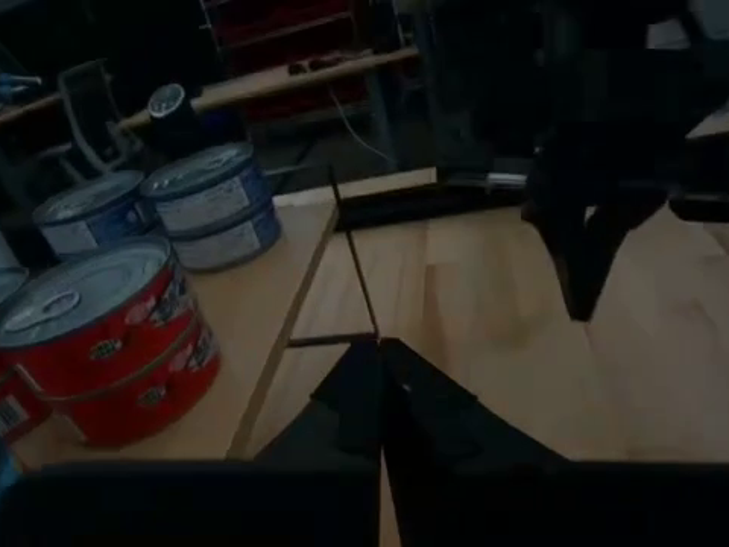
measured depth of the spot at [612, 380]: 36.8 cm
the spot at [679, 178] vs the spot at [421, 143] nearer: the spot at [679, 178]
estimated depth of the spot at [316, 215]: 38.8 cm
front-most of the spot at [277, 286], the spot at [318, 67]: the spot at [277, 286]
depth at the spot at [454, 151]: 29.9 cm
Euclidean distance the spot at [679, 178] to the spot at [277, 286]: 23.9 cm
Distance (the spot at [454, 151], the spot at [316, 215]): 13.1 cm
